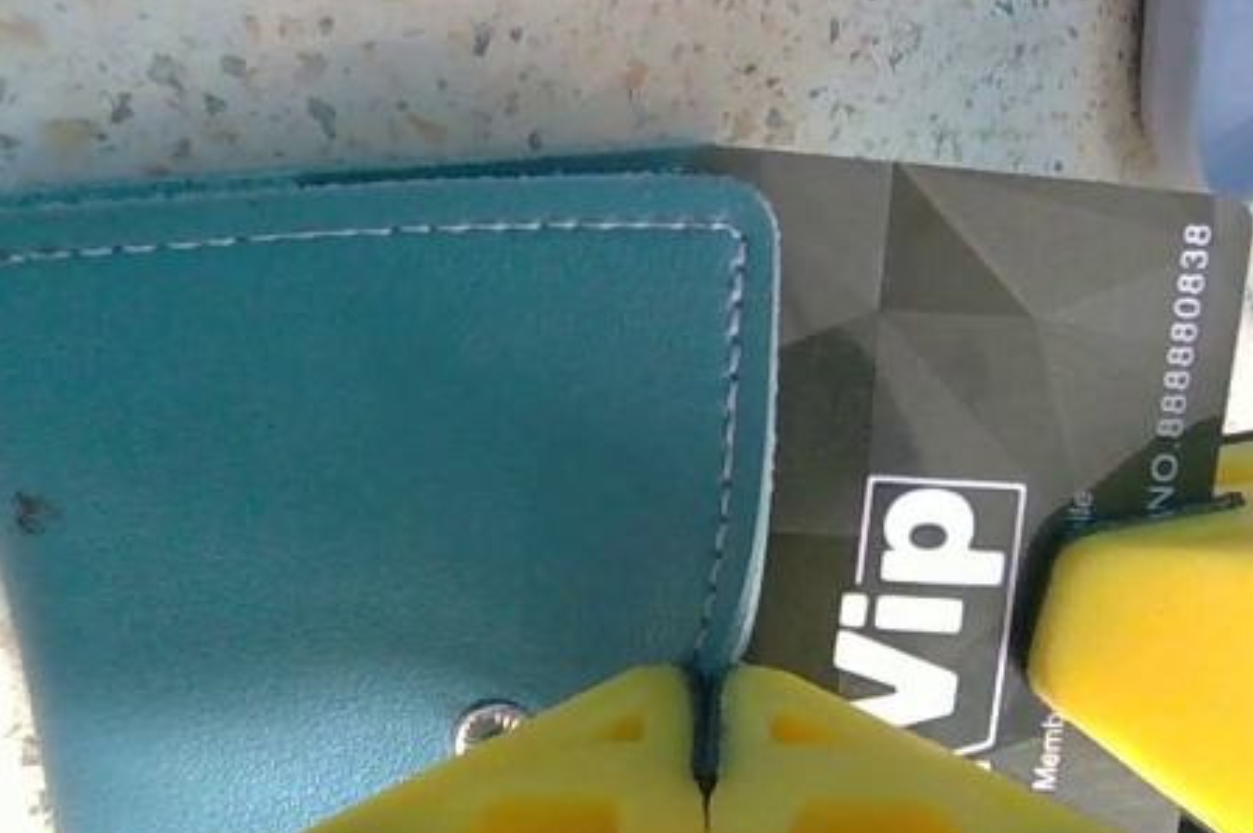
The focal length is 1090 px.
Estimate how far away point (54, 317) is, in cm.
8.5
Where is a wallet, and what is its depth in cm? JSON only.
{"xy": [362, 459], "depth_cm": 8.8}
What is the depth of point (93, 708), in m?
0.094
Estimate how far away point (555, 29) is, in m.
0.123
